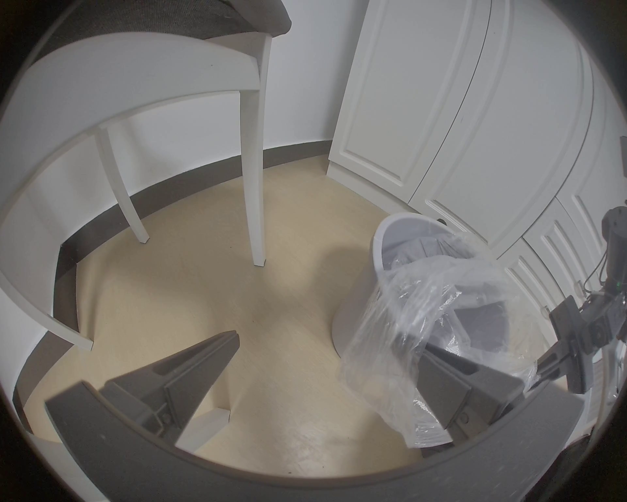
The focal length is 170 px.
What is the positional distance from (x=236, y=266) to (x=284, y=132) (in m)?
0.646

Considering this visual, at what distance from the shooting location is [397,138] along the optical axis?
482mm

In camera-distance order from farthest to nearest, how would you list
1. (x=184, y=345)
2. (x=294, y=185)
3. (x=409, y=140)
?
(x=294, y=185)
(x=409, y=140)
(x=184, y=345)

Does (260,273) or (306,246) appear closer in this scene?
(260,273)

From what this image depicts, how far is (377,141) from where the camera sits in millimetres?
535

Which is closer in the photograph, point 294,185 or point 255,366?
point 255,366

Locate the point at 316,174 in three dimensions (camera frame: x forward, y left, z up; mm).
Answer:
(779, -15, 376)

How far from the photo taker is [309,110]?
2.198 feet

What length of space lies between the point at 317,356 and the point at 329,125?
3.547 feet

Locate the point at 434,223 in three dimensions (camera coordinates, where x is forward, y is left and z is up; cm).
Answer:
(23.5, -19.6, 4.5)

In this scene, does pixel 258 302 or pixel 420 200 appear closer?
pixel 258 302

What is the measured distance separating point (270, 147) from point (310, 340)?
29.95 inches

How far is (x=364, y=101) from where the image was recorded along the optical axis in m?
0.472

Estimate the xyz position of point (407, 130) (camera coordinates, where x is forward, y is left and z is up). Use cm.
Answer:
(44.4, -31.7, 40.8)

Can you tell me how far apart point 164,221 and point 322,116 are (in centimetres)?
88.0

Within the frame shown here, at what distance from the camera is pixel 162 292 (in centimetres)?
30.2

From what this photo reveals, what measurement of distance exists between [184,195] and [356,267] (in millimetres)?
638

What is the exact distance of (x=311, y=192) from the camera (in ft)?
2.185

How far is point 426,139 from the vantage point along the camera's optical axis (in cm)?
42.1

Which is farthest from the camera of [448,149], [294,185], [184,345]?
[294,185]

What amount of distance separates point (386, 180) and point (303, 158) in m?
0.506

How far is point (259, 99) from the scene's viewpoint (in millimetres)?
151

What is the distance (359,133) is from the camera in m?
0.560
